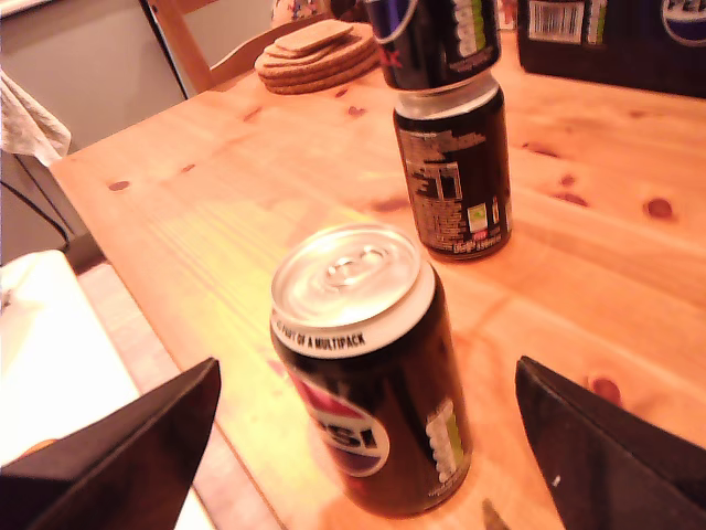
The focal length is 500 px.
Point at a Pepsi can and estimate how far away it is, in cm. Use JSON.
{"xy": [361, 331], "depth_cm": 15.2}
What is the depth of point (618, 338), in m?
0.26
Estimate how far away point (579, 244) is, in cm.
32.2
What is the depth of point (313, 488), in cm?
23.8
